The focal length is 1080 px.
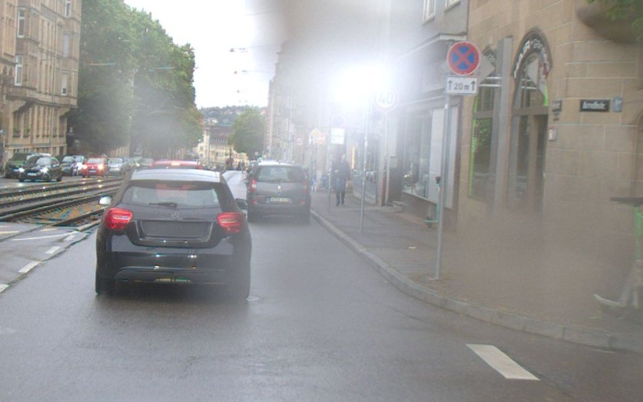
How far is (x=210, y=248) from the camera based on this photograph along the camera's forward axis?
1163cm

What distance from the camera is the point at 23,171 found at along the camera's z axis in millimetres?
66372

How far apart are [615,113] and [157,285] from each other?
27.3 feet

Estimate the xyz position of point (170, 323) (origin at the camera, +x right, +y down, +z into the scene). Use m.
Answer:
(-1.46, 1.13, 10.41)

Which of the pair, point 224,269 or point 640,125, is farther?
point 640,125

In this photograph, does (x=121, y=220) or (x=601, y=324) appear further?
(x=121, y=220)

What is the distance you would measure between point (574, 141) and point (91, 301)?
28.9 ft

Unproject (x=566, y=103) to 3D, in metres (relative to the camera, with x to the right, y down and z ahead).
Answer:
(3.86, -1.48, 17.50)

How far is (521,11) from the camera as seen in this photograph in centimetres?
2054

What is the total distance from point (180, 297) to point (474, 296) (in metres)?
3.38

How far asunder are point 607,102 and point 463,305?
6.16 meters

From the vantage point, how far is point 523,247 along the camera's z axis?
19818 millimetres

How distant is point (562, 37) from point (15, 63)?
63515mm

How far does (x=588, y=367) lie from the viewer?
8.80 m

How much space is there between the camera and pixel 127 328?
32.4ft

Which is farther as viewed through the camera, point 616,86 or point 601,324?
point 616,86

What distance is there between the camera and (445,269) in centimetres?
1566

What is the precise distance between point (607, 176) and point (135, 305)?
8429 millimetres

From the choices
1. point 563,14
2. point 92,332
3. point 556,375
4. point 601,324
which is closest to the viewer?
point 556,375

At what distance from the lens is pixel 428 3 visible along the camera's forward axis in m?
31.9

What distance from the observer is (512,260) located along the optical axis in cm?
1774

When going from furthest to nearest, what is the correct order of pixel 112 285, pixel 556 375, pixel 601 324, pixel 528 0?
pixel 528 0, pixel 112 285, pixel 601 324, pixel 556 375

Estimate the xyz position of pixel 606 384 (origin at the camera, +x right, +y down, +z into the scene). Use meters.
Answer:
(2.06, 1.27, 8.15)
